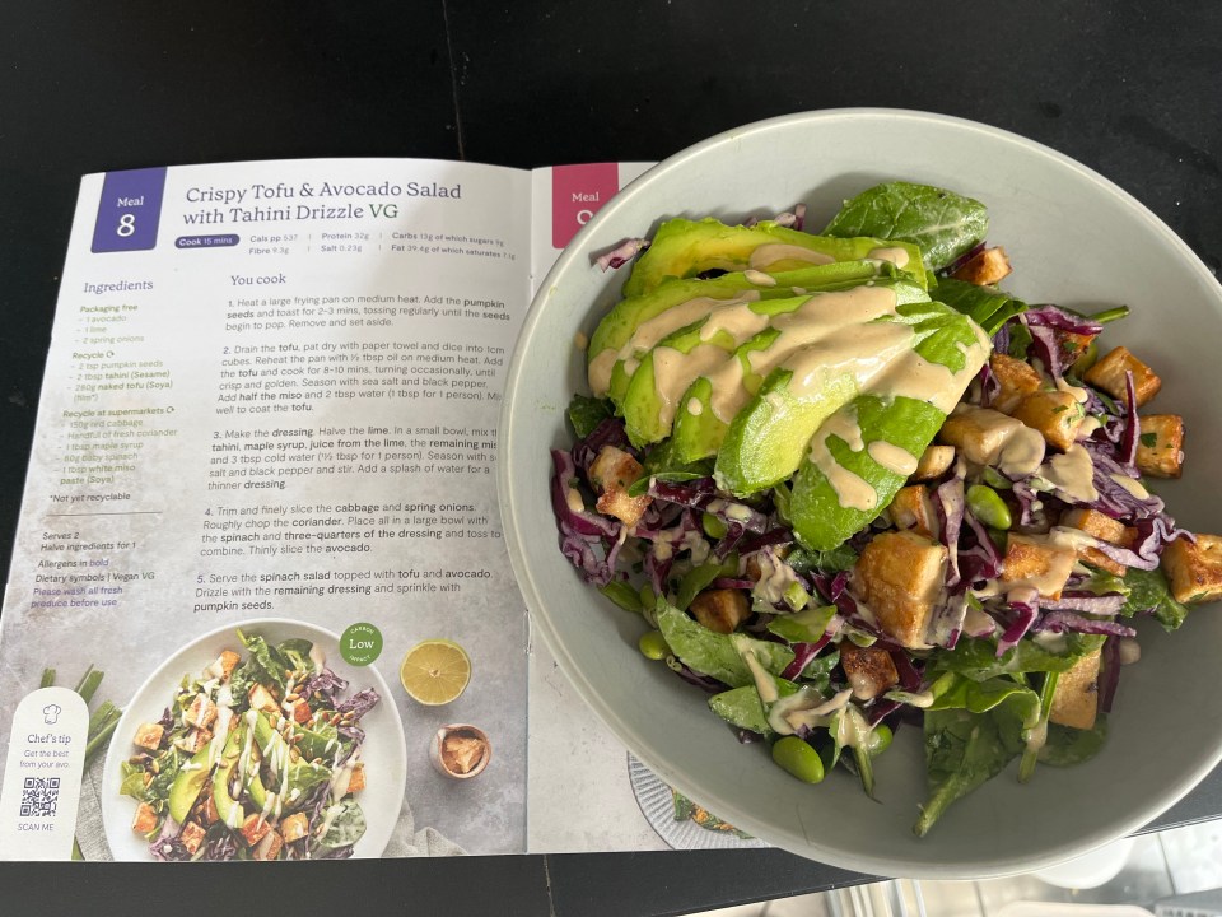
For the spot at (247, 222) and the fried tofu cube at (901, 583), which is farther from the camera? -> the spot at (247, 222)
distance camera the avocado slice at (738, 250)
Say it as you would aloud. -> twenty-nine centimetres
what is distance of the spot at (710, 573) to the camera
Say it as you would aloud. -> twenty-nine centimetres
Can you estimate how far the fried tofu cube at (901, 583) is from the avocado slice at (738, 250)? Say it as you would aloud. -> eleven centimetres
Not the pixel distance, the real one: how far is the spot at (208, 385) from the spot at (710, 573)? Say it as you would aloud. -> nineteen centimetres
How far off is the spot at (938, 173) from the spot at (247, 222)? Say it as you would aloud. -> twenty-four centimetres
From where this photo was taken, how far away is the spot at (208, 385)? Say it as you would aloud. -> thirty-five centimetres
does the spot at (938, 173) sit further than 55 centimetres away from the lens
Reply YES or NO. -> NO
